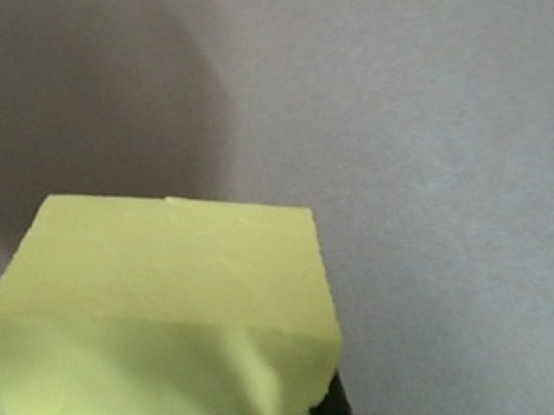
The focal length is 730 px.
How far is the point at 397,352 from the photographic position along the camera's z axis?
261 mm

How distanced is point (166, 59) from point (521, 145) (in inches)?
4.46

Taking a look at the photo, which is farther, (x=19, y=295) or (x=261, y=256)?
(x=261, y=256)

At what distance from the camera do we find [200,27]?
20.7 cm

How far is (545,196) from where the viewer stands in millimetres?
242

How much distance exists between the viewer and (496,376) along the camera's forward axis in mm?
269

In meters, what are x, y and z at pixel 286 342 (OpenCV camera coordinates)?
(0.001, 0.023, 0.128)

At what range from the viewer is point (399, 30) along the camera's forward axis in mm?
214

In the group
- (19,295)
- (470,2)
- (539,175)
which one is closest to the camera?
(19,295)

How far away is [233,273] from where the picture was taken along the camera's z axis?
0.476 feet

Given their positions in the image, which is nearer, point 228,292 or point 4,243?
point 228,292

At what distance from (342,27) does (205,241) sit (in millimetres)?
88

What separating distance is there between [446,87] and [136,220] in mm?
109

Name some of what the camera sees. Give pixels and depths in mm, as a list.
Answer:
- yellow cube [158, 387]: 129 mm

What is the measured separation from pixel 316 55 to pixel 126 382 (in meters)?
0.120

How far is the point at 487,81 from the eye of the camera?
0.733 feet

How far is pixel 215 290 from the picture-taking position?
138mm

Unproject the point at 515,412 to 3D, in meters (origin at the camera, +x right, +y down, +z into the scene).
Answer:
(0.084, 0.072, 0.277)
